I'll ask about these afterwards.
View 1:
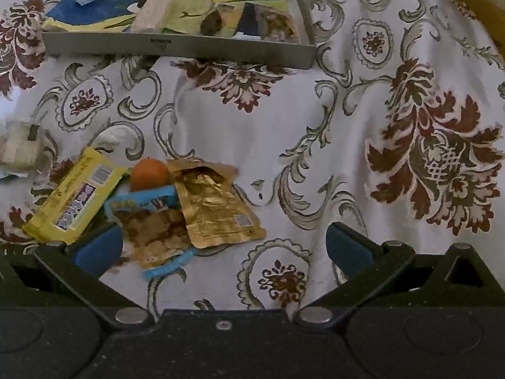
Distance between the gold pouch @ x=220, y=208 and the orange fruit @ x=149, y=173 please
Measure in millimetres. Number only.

73

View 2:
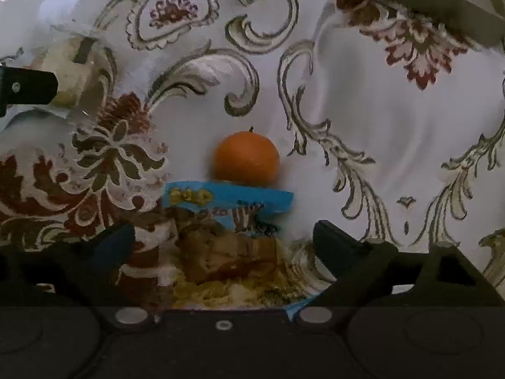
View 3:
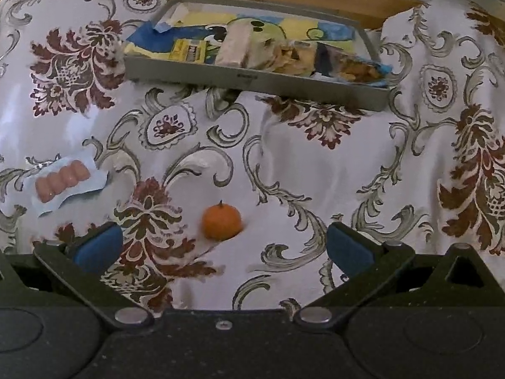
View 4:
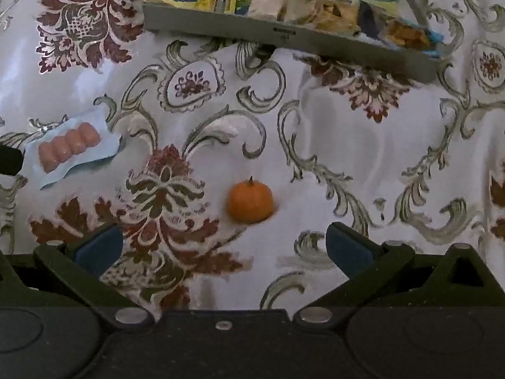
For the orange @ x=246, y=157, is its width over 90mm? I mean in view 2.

no

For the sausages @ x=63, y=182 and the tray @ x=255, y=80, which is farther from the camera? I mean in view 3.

tray

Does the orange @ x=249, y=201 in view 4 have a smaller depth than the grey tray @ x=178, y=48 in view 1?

yes

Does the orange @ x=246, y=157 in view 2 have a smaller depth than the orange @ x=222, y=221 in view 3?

yes

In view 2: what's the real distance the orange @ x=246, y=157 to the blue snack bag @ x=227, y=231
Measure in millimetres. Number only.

43

